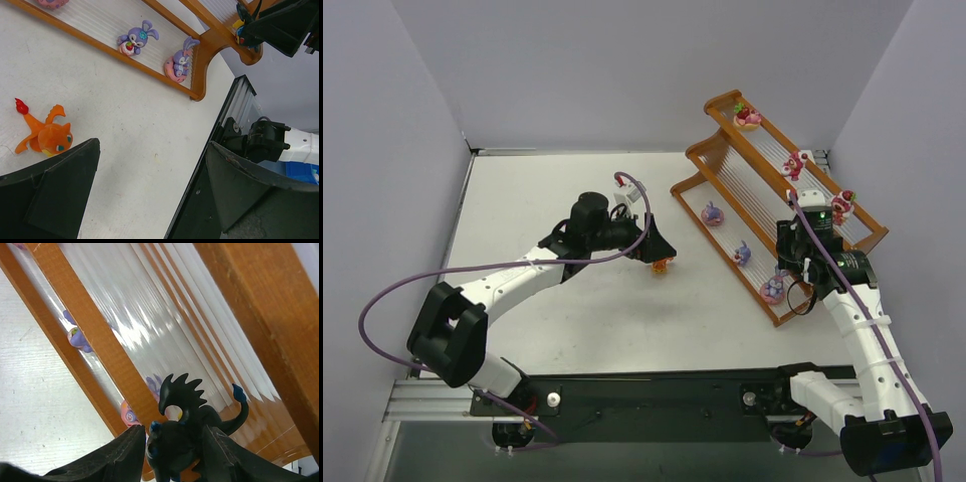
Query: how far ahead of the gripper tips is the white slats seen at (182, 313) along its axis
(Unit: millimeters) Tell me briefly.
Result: About 221 mm, forward only.
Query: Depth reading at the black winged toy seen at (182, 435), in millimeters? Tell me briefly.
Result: Roughly 157 mm.
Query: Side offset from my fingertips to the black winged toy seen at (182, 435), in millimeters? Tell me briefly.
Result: Probably 8 mm to the right.
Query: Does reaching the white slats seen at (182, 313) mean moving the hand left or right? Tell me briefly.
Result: Right for the white slats seen at (182, 313).
